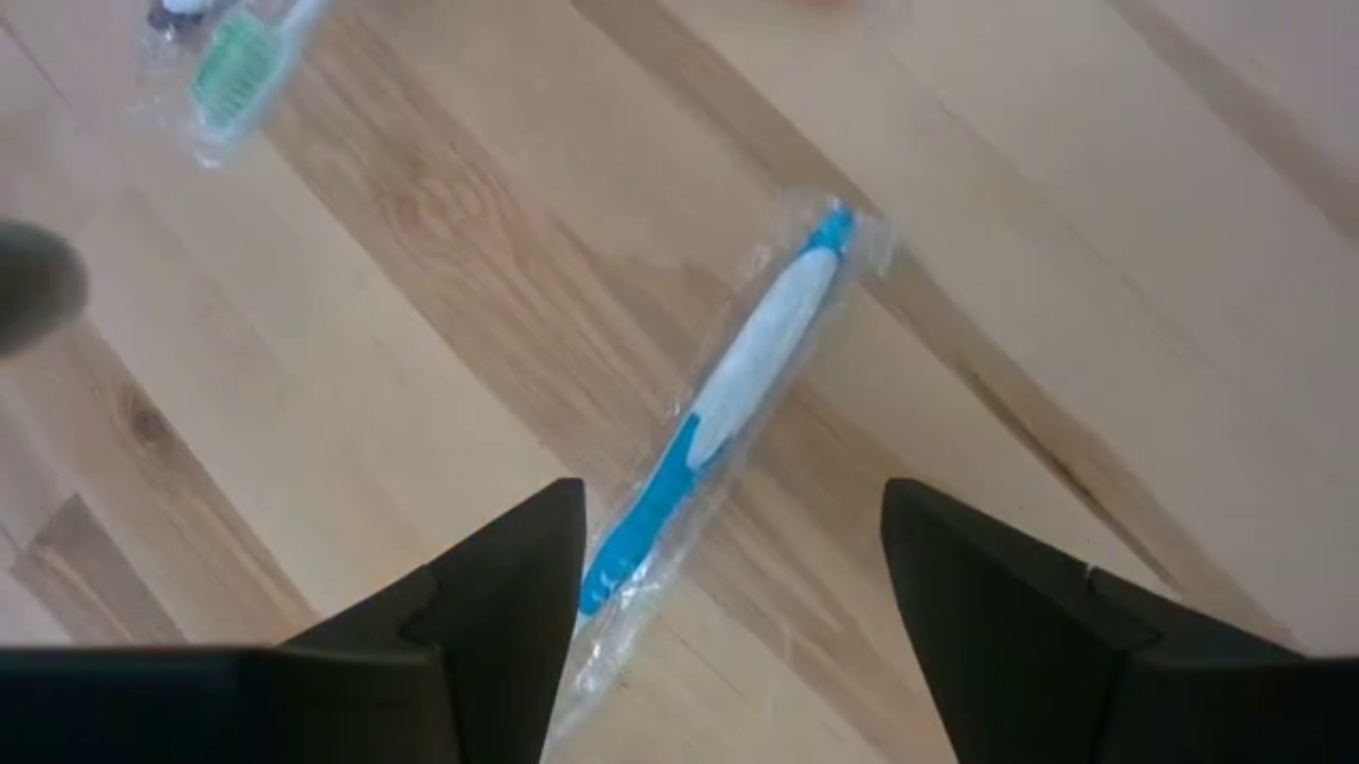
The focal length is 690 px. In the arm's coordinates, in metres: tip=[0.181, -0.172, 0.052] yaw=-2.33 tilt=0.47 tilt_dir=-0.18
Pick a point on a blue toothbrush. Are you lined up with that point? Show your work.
Blue toothbrush: at (731, 414)
Where the gripper would land: (795, 475)
Offset right in the picture ~ -0.014 m
Offset up in the picture ~ 0.015 m
Picture right, in the arm's axes = (cos(yaw), sin(yaw)) = (cos(-2.33), sin(-2.33)) = (-0.688, -0.725)
Picture up, in the arm's axes = (-sin(yaw), cos(yaw)) = (0.725, -0.688)
Move = offset right * picture right + offset up * picture up = -0.014 * (-0.688, -0.725) + 0.015 * (0.725, -0.688) = (0.021, 0.000) m
Goal = tip + move = (0.181, -0.172) + (0.021, 0.000) = (0.202, -0.172) m
Length of the move = sqrt(0.021**2 + 0.000**2) = 0.021 m
Lined up (within 0.02 m)? 0.021 >= 0.02, so no
